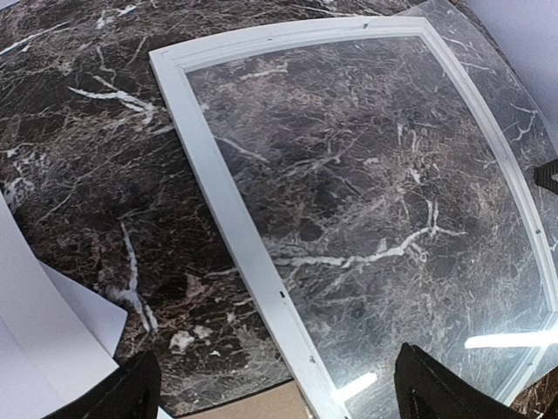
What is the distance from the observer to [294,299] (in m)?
0.189

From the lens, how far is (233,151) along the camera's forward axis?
20.4 cm

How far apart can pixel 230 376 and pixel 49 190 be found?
0.568ft

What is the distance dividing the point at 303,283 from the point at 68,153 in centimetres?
18.8

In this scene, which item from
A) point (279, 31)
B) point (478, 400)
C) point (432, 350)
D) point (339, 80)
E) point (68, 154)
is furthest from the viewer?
point (339, 80)

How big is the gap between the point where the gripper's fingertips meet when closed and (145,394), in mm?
46

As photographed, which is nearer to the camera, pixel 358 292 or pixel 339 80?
pixel 358 292

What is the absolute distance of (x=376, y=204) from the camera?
0.726ft

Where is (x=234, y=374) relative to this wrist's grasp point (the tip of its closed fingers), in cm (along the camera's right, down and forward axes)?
(-2.5, 4.8, 7.6)

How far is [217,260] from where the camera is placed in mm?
184

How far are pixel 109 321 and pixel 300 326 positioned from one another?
0.118 metres

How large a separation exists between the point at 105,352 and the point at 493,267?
0.338 metres

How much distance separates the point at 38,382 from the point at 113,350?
6.7 centimetres

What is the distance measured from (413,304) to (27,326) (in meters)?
0.280

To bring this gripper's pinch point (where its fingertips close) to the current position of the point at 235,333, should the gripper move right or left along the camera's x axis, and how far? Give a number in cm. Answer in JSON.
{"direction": "left", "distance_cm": 2.5}

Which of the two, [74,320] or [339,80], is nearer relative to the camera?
[74,320]

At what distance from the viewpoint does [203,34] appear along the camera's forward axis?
0.736ft

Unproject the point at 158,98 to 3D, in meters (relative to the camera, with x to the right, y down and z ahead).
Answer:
(-0.084, -0.083, 0.201)

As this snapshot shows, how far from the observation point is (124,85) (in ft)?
0.647

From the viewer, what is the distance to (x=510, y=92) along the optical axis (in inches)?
13.36

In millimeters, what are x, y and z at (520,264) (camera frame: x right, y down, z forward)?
(283, 60, 254)

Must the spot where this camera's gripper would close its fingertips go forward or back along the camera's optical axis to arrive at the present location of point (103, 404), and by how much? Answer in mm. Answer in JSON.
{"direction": "back", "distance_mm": 35}

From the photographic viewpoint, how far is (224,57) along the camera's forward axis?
0.701 feet

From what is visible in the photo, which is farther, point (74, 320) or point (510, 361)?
point (510, 361)

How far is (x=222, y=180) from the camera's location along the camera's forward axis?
0.181m

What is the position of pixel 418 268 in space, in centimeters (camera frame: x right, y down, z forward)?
(11.8, 4.6, 21.8)

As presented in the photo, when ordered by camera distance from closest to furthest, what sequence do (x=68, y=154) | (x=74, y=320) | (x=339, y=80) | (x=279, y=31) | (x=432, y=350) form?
(x=74, y=320) → (x=68, y=154) → (x=432, y=350) → (x=279, y=31) → (x=339, y=80)
